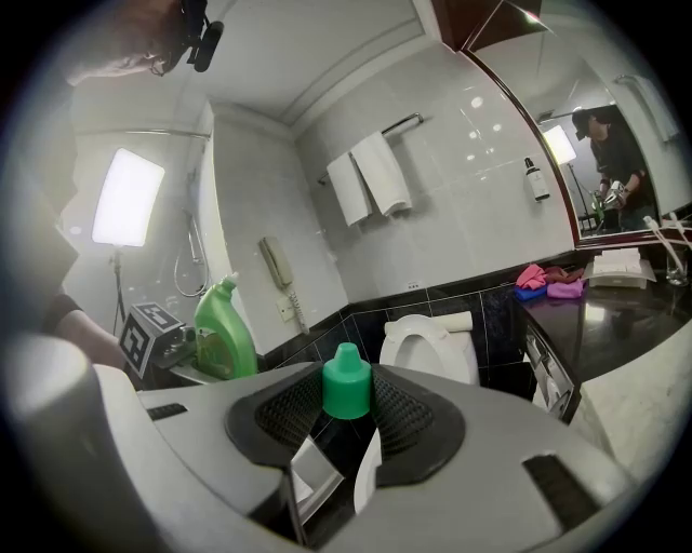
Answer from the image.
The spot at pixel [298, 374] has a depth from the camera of 6.8 cm.
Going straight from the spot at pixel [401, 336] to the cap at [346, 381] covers 58.8 cm.
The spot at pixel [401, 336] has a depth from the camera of 59.3 cm.
